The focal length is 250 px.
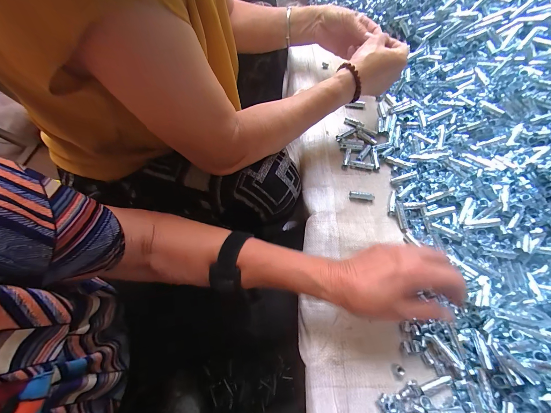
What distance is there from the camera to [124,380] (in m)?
0.311

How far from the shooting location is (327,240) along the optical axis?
0.359m

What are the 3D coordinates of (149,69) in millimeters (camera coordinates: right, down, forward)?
(-133, -145, 268)

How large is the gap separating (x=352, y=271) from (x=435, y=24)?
23.03 inches

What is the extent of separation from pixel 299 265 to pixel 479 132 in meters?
0.378

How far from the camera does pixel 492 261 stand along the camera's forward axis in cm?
32.4

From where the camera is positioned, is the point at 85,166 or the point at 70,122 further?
the point at 85,166

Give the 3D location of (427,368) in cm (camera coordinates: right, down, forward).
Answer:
(17.6, 18.8, 29.3)

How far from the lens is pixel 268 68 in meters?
0.623

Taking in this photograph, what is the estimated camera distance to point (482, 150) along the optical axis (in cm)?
39.3

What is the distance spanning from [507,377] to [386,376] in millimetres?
119

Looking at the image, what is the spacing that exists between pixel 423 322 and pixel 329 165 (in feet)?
0.861

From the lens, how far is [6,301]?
7.07 inches

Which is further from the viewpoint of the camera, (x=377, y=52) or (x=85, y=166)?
(x=85, y=166)

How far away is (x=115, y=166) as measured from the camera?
0.420 m

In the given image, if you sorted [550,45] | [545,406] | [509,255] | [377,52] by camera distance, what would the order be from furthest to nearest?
[550,45] → [377,52] → [509,255] → [545,406]

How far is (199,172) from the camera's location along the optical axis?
39.1 centimetres

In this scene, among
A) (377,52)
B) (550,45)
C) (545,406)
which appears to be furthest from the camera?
(550,45)

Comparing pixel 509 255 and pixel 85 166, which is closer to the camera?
pixel 509 255

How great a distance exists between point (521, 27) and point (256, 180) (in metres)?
0.542

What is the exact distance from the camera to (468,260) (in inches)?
12.85

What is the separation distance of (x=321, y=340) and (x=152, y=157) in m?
0.378

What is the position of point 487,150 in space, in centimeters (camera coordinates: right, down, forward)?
(32.6, -8.6, 39.0)
